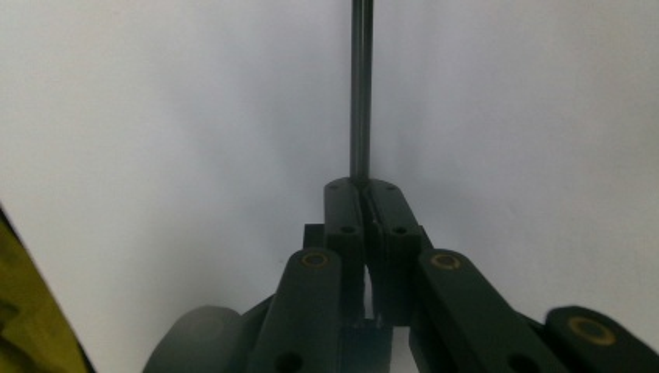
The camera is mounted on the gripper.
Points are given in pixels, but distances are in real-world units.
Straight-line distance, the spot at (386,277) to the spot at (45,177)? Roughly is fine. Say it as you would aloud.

six inches

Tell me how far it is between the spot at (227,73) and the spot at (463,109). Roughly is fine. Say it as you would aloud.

three inches

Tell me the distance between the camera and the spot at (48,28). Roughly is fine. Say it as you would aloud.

five inches

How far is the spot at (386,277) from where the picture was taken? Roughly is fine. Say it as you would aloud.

three inches

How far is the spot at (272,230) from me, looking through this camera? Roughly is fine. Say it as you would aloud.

five inches

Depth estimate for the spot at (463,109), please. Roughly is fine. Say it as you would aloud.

four inches

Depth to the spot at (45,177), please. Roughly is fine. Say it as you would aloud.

six inches

